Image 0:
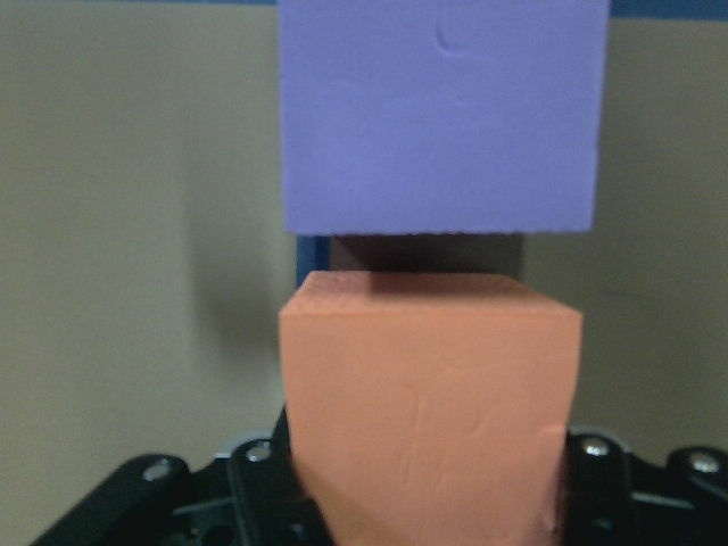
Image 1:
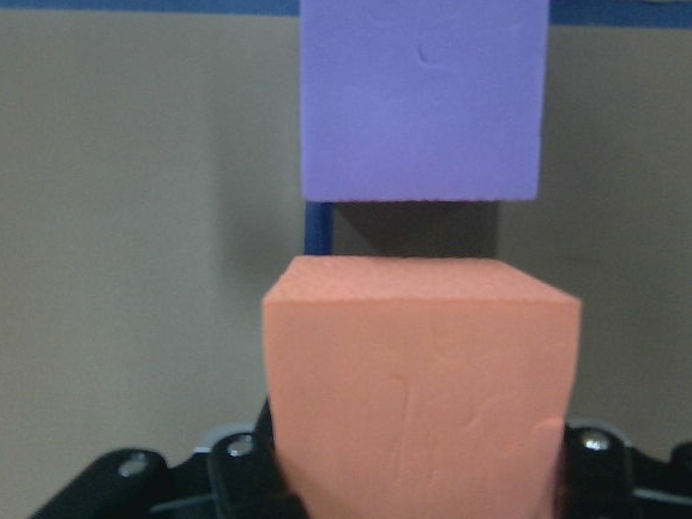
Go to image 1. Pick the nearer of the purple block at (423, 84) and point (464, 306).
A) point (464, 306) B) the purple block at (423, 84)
A) point (464, 306)

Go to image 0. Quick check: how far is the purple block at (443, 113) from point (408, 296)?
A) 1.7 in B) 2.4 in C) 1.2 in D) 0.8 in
A) 1.7 in

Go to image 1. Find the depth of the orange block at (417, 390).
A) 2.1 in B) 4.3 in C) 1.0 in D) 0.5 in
B) 4.3 in

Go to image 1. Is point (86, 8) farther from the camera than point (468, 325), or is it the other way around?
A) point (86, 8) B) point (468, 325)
A) point (86, 8)

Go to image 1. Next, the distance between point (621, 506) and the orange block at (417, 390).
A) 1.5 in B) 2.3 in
A) 1.5 in

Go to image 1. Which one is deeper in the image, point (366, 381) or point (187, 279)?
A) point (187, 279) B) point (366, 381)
A) point (187, 279)

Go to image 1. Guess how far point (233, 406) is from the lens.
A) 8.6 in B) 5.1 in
A) 8.6 in

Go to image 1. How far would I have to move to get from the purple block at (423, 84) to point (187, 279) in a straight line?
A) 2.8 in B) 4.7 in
B) 4.7 in

